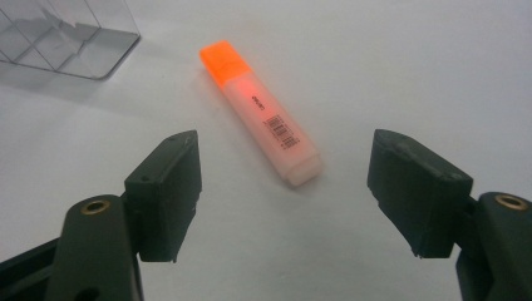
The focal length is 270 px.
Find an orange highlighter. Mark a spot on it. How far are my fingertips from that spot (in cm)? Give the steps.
Where the fingertips would meet: at (287, 166), depth ≈ 11.2 cm
Orange highlighter: at (261, 113), depth ≈ 16.0 cm
Forward = object depth − fingertip depth = 16.0 − 11.2 = 4.8 cm
Right of the fingertips ≈ -1.1 cm
Down from the fingertips ≈ -2.8 cm
Total distance = √(forward² + right² + down²) = √(4.8² + (-1.1)² + (-2.8)²) = 5.7 cm
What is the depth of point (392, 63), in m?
0.20
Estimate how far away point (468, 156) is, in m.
0.16
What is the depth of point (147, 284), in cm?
12.6
